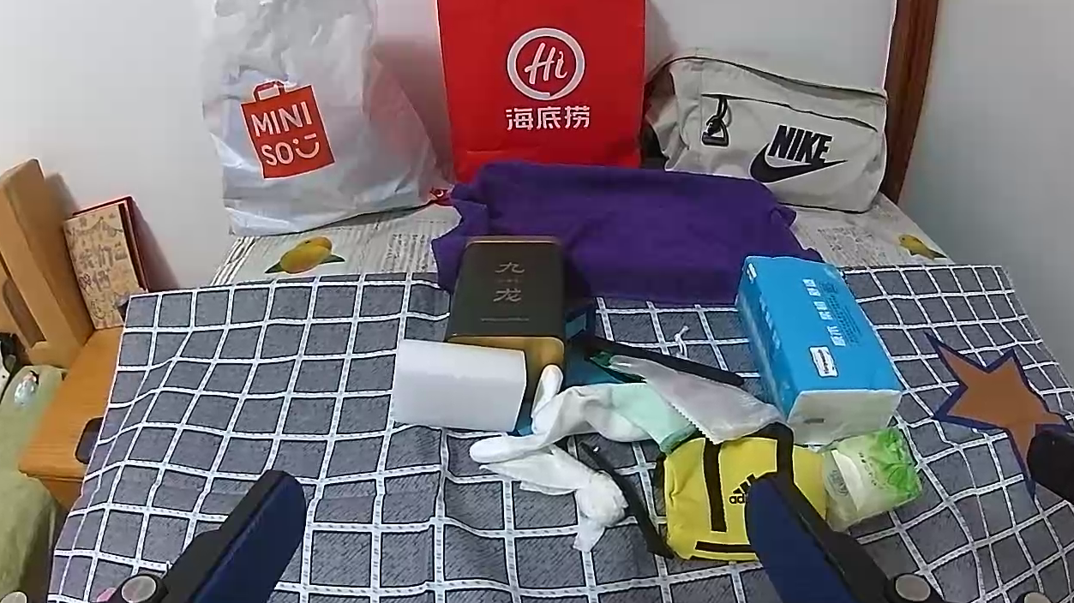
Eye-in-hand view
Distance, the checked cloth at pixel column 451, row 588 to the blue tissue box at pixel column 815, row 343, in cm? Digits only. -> 27.8
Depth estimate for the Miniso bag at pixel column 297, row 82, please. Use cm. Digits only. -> 43.3
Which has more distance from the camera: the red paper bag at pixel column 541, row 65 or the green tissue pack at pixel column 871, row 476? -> red paper bag
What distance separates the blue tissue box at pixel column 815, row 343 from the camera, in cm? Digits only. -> 32.2
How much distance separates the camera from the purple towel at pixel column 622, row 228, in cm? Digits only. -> 54.4
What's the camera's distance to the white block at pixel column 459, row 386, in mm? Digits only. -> 322
